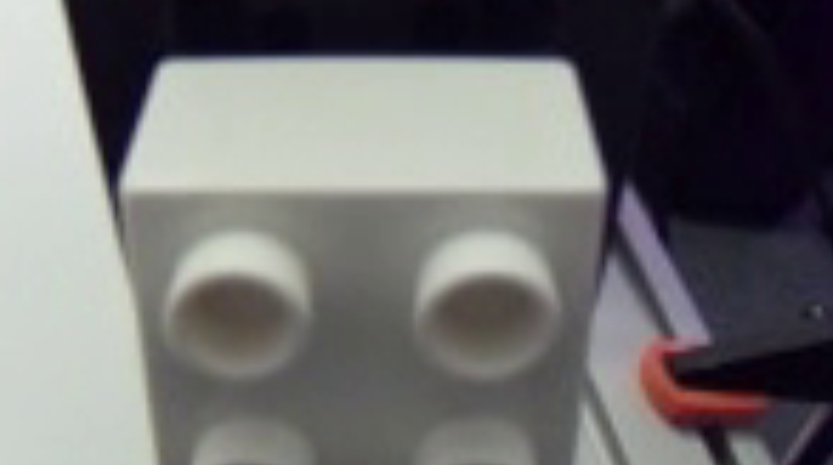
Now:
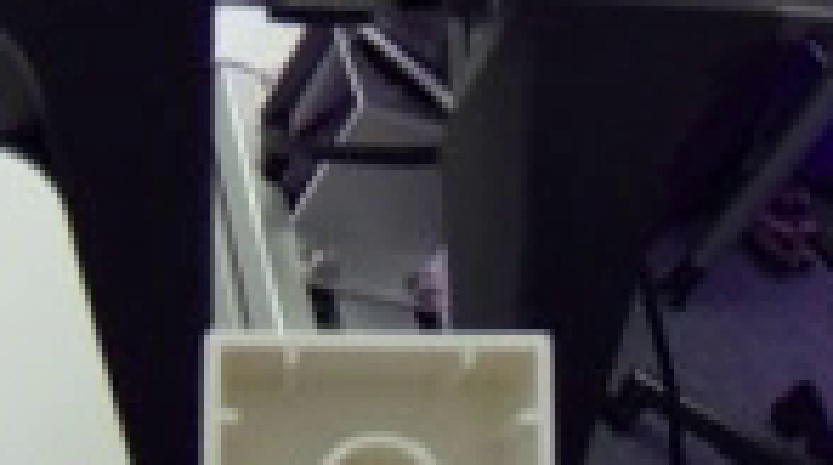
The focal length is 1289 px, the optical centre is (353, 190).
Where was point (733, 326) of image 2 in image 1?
out of view
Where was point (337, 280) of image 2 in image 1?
hidden
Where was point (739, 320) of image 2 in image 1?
out of view
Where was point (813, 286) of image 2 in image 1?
out of view
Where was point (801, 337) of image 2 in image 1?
out of view
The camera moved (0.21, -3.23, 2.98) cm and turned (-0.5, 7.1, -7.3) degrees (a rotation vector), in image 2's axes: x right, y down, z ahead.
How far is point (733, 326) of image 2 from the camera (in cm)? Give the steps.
Same point in image 1: out of view, so can't triangulate
Depth by eye ≈ 204.9 cm
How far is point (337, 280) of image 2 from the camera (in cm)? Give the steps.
Same point in image 1: hidden, so can't triangulate
Depth by eye ≈ 41.6 cm
